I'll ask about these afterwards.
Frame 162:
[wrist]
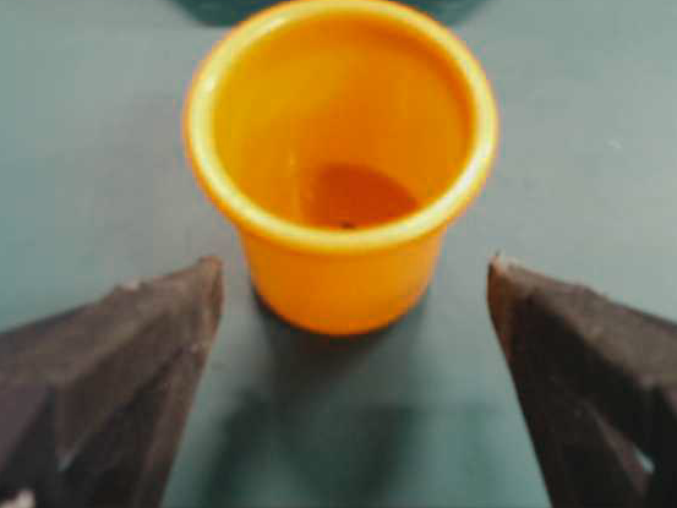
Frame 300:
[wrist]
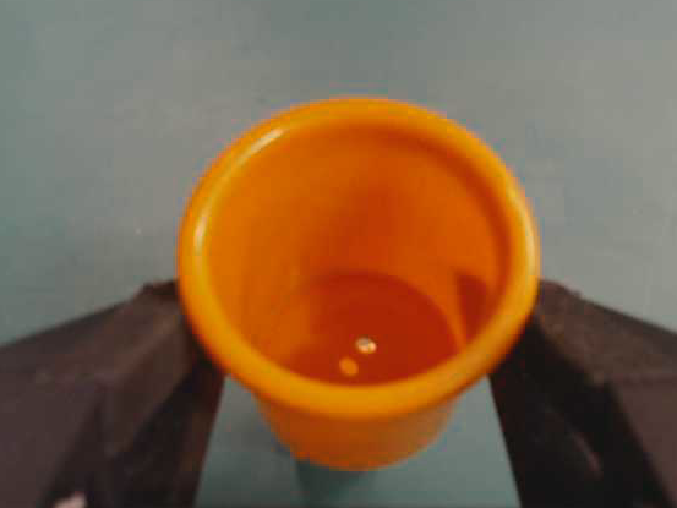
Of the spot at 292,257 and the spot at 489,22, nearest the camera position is the spot at 292,257.
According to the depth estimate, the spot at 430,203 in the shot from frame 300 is 14.0 centimetres from the camera.
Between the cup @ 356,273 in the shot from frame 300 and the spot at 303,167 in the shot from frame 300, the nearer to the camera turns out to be the spot at 303,167 in the shot from frame 300.
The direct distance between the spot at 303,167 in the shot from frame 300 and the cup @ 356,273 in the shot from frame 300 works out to 3.1 centimetres.
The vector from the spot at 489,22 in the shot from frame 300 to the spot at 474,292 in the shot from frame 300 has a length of 18.8 centimetres.
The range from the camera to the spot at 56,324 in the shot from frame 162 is 10.3 centimetres.
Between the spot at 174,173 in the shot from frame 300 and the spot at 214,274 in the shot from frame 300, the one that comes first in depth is the spot at 214,274 in the shot from frame 300.
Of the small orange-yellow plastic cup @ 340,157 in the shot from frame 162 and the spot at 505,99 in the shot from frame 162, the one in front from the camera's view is the small orange-yellow plastic cup @ 340,157 in the shot from frame 162.
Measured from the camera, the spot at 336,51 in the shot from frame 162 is 15.7 centimetres away.
